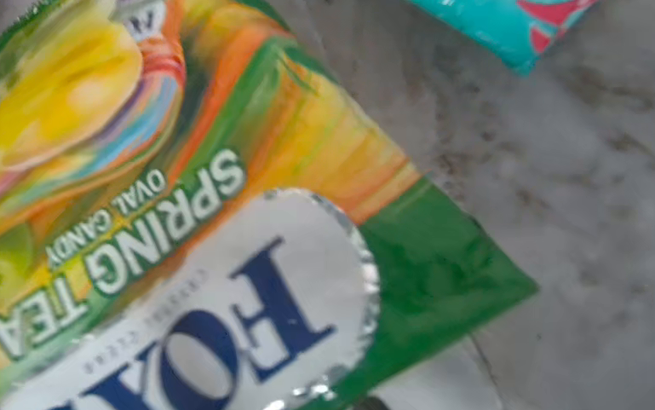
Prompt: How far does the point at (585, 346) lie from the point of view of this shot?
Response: about 0.162 m

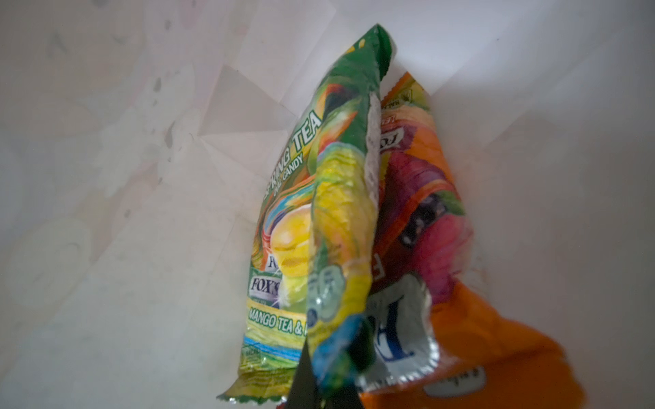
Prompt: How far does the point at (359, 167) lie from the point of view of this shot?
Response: about 0.081 m

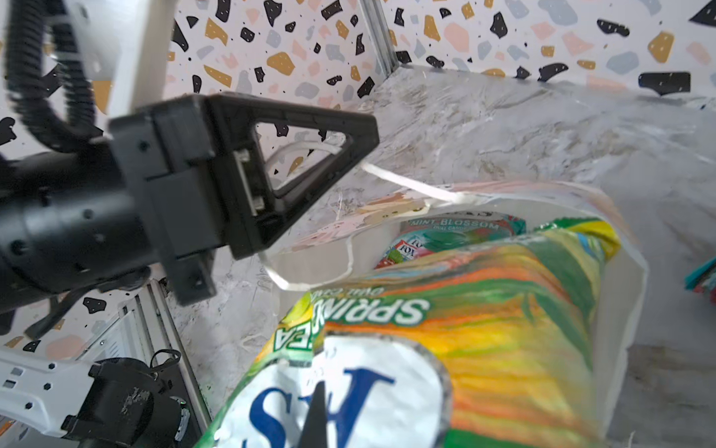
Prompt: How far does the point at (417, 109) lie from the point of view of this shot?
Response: about 0.678 m

